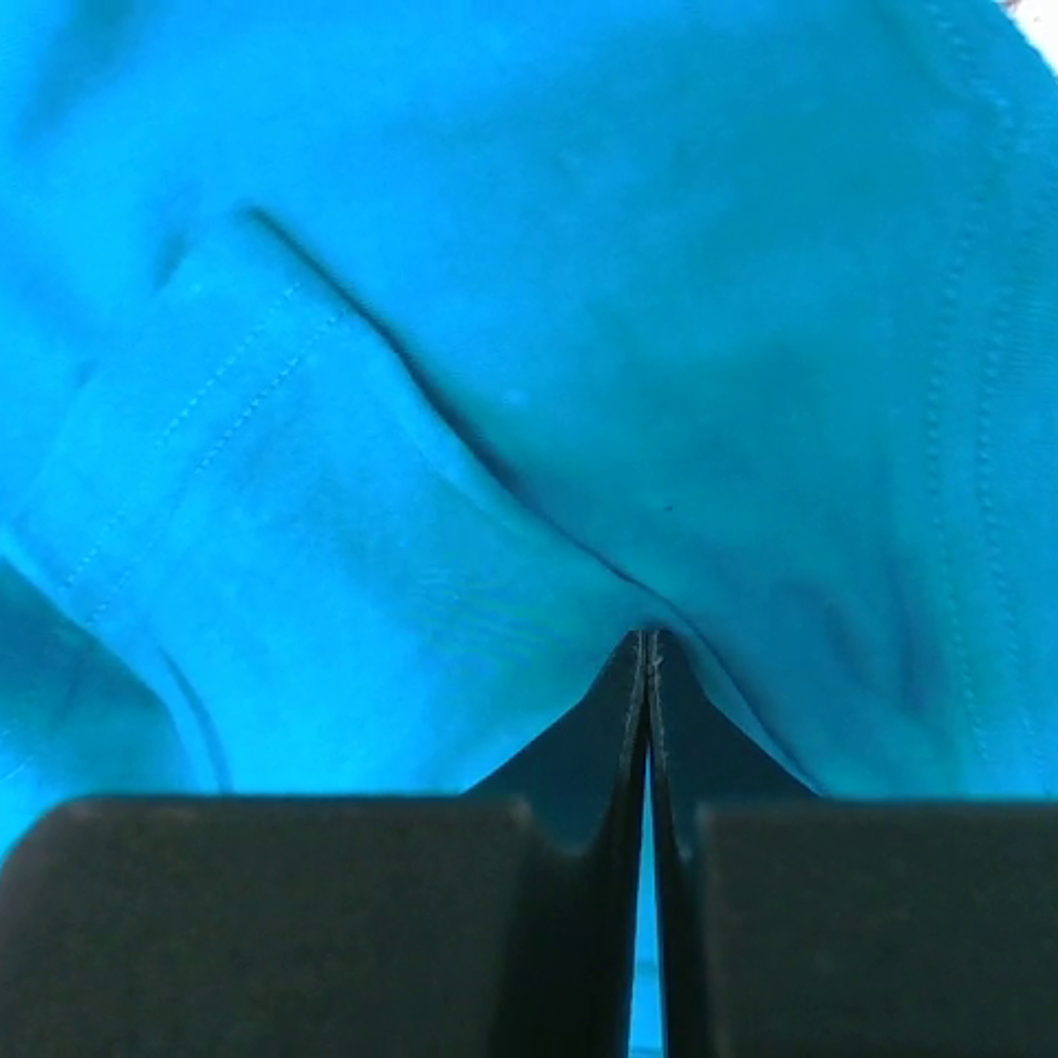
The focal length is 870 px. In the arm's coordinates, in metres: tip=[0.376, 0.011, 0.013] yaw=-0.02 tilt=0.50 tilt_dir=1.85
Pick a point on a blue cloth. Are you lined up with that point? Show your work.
Blue cloth: pixel (413, 351)
Spot straight below the gripper: (649, 644)
Error right in the picture ≈ -0.037 m
Error up in the picture ≈ 0.049 m
Picture right, in the arm's axes = (cos(yaw), sin(yaw)) = (cos(-0.02), sin(-0.02)) = (1.000, -0.020)
Picture up, in the arm's axes = (-sin(yaw), cos(yaw)) = (0.020, 1.000)
Move = error right · picture right + error up · picture up = -0.037 · (1.000, -0.020) + 0.049 · (0.020, 1.000) = (-0.036, 0.050) m
Target = tip + move = (0.376, 0.011) + (-0.036, 0.050) = (0.340, 0.061) m
Length of the move = √((-0.036)² + 0.050²) = 0.062 m
Lined up (within 0.02 m)? 0.062 ≥ 0.02, so no
